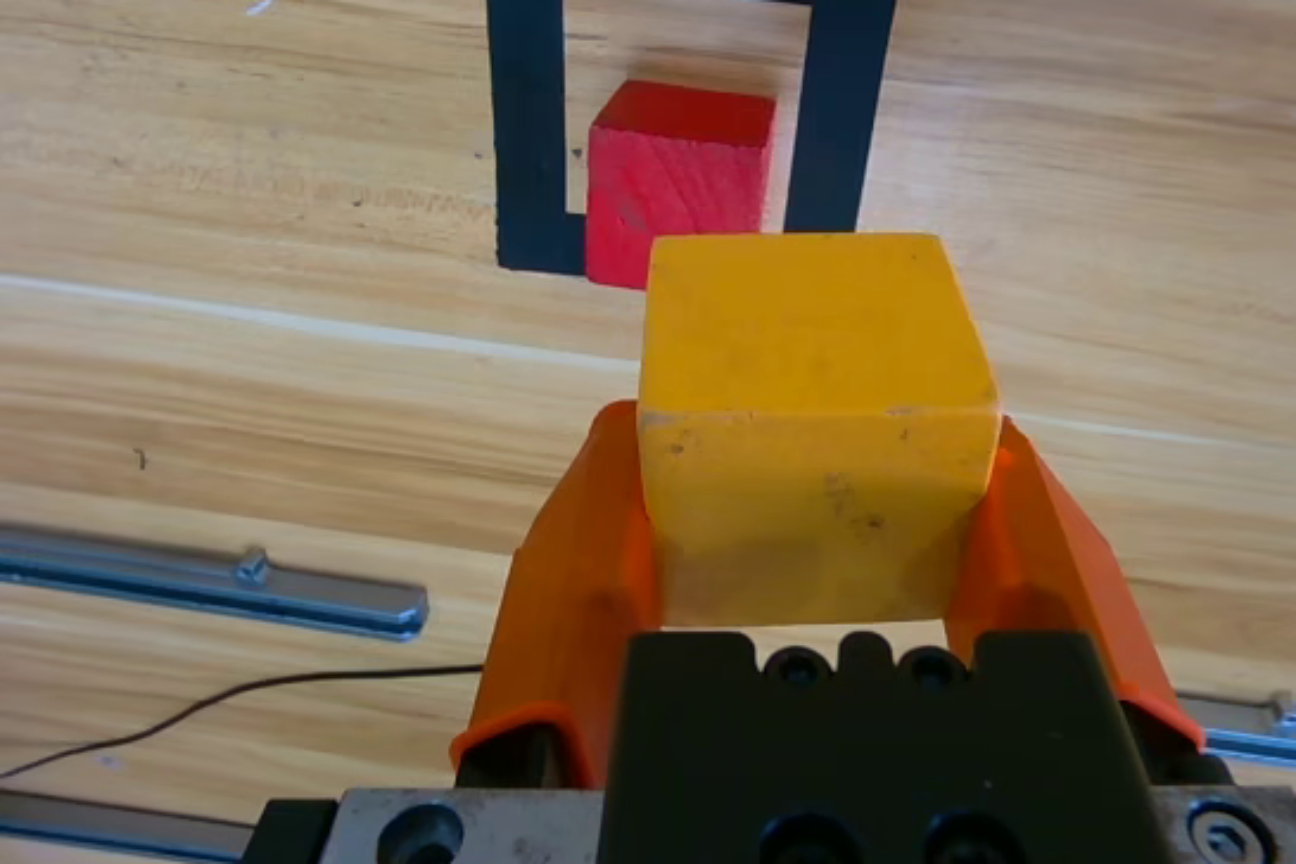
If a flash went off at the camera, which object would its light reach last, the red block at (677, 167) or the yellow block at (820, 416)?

the red block

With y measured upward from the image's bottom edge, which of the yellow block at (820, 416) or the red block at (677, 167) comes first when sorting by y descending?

the red block

